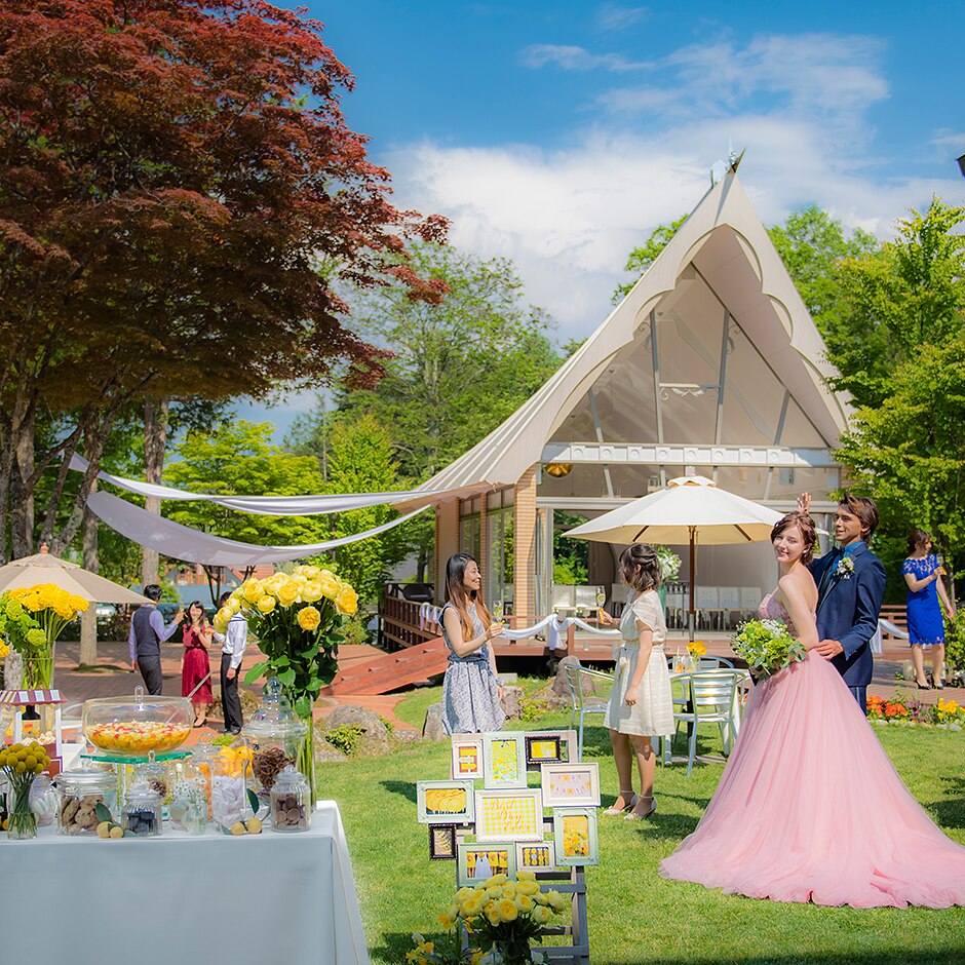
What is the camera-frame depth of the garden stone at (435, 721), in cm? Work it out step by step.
Opposite edges: (431, 704), (437, 741)
Actual size across the line of sight ≈ 36.7 cm
Apparent size = √((437 - 431)² + (741 - 704)²) = 37 px
Focal length ≈ 1100 px
Depth = focal length × actual size / apparent size = 1100 × 36.7 / 37 = 1091.1 cm
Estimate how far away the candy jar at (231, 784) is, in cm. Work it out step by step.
Opposite edges: (229, 747), (232, 831)
Actual size across the line of sight ≈ 26.0 cm
Apparent size = √((232 - 229)² + (831 - 747)²) = 84 px
Depth = focal length × actual size / apparent size = 1100 × 26.0 / 84 = 340.5 cm
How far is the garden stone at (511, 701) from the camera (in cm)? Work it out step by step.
Opposite edges: (512, 686), (509, 720)
Actual size across the line of sight ≈ 36.2 cm
Apparent size = √((512 - 509)² + (720 - 686)²) = 34 px
Depth = focal length × actual size / apparent size = 1100 × 36.2 / 34 = 1171.2 cm
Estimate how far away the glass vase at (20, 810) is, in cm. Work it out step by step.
Opposite edges: (22, 773), (21, 839)
Actual size across the line of sight ≈ 19.7 cm
Apparent size = √((22 - 21)² + (839 - 773)²) = 66 px
Depth = focal length × actual size / apparent size = 1100 × 19.7 / 66 = 328.3 cm
